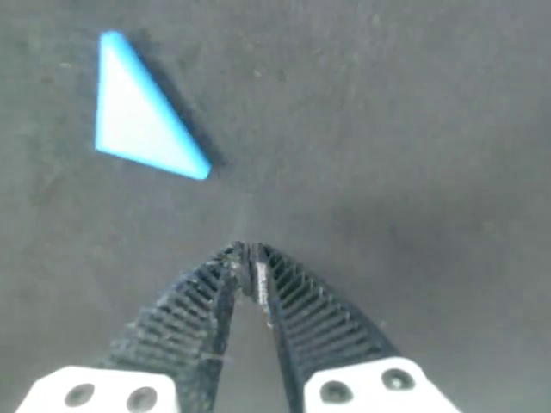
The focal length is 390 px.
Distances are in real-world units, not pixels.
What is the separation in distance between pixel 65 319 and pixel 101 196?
7.2cm

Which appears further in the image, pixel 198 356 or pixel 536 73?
pixel 536 73

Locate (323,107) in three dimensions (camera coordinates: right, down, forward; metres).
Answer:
(0.017, -0.029, 0.124)

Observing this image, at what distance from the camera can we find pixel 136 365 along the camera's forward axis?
0.08 meters

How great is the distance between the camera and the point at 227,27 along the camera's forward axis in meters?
0.12

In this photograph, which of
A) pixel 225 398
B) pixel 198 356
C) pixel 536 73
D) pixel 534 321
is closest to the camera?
pixel 198 356

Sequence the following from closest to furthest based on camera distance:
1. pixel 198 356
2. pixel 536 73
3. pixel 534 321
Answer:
1. pixel 198 356
2. pixel 536 73
3. pixel 534 321

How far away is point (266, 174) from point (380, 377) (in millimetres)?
78

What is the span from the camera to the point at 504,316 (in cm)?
15.9

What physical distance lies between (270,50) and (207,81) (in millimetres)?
22

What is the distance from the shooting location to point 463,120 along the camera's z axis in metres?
0.12

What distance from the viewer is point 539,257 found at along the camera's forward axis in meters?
0.14

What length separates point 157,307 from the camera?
9.6 centimetres

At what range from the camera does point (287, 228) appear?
146 mm

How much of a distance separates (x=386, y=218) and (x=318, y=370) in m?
0.07

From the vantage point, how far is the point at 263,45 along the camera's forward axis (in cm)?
11.7

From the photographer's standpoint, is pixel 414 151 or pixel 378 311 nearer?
pixel 414 151

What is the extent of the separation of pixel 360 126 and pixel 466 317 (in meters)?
0.10

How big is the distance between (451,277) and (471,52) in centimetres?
8.2

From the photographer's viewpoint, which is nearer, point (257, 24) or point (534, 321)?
point (257, 24)

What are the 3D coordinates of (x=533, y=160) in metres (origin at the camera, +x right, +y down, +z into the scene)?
(0.085, -0.013, 0.127)

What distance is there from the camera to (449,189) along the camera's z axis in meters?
0.13

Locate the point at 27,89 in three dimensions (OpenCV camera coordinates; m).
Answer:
(-0.079, -0.037, 0.128)
